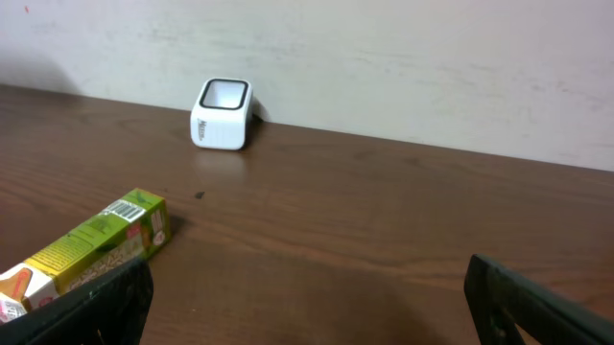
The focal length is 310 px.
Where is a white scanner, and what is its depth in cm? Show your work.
Pixel: (221, 116)
Opposite edges: (192, 111), (250, 116)
Apparent size = √((250 − 192)² + (116 − 111)²) = 58 px
Actual size ≈ 9.1 cm
Depth = focal length × actual size / apparent size = 310 × 9.1 / 58 = 48.6 cm
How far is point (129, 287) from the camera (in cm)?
8.2
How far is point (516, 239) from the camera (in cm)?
37.0
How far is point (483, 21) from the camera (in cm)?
47.7
